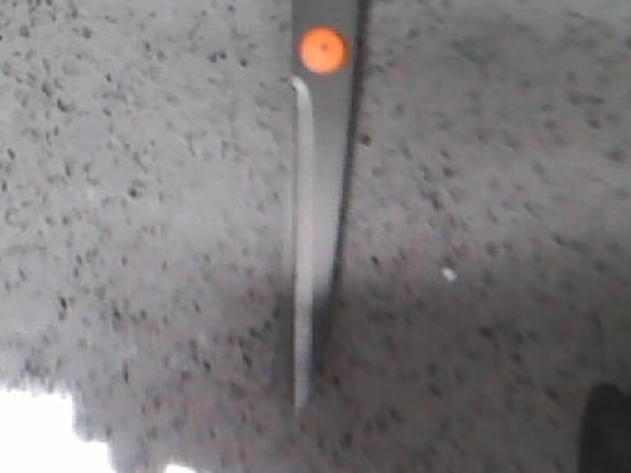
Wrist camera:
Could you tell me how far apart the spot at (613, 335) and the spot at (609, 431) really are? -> 0.110 m.
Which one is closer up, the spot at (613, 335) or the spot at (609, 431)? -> The spot at (609, 431).
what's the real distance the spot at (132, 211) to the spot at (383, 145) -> 0.061 m.
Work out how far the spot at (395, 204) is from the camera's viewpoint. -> 0.213 m.
